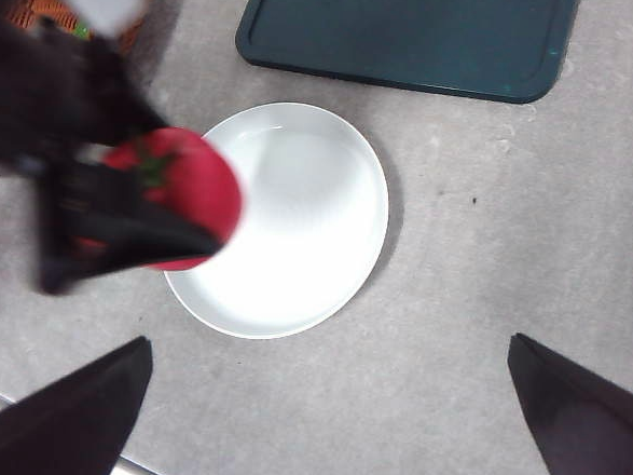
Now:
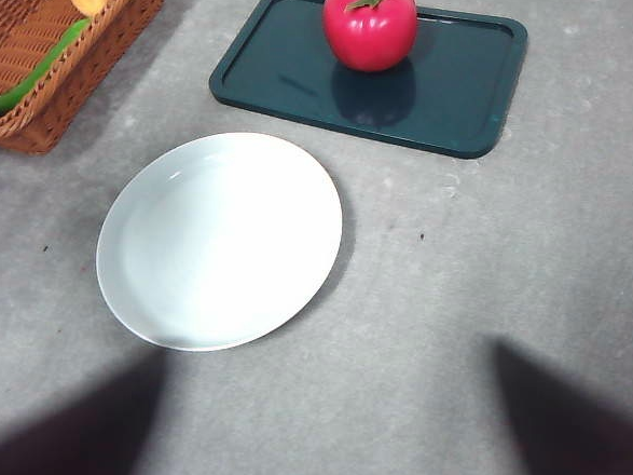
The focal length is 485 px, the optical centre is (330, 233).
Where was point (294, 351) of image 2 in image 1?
[354, 329]
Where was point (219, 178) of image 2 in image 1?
[260, 154]
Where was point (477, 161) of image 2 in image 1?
[533, 105]
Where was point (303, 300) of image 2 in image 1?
[357, 283]
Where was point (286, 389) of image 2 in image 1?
[349, 365]
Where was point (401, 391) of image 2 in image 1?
[460, 364]
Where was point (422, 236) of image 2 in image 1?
[474, 201]
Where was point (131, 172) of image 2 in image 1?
hidden
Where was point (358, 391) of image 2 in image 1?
[418, 366]
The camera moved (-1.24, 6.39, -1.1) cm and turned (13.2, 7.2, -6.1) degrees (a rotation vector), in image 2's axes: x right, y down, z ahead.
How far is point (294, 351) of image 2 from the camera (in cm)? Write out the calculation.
In image 1: (354, 329)
Lens distortion: small
With the camera's turn undone = (354, 329) rotated by (-13.2, -7.2, 6.1) degrees = (275, 452)
Parallax in y = 452 − 351 = 101 px
Pixels from centre = 452 − 233 = 219 px
Depth = (focal length × move down − pixels from centre × move ahead) / parallax = (485 × 6.39 − 219 × (-1.1)) / 101 = (3099.15 − (-240.9)) / 101 = 3340.05 / 101 = 33.1 cm
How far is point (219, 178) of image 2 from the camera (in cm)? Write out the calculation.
In image 1: (260, 154)
Lens distortion: small
With the camera's turn undone = (260, 154) rotated by (-13.2, -7.2, 6.1) degrees = (200, 255)
Parallax in y = 255 − 178 = 77 px
Pixels from centre = 255 − 233 = 22 px
Depth = (focal length × move down − pixels from centre × move ahead) / parallax = (485 × 6.39 − 22 × (-1.1)) / 77 = (3099.15 − (-24.2)) / 77 = 3123.35 / 77 = 40.6 cm
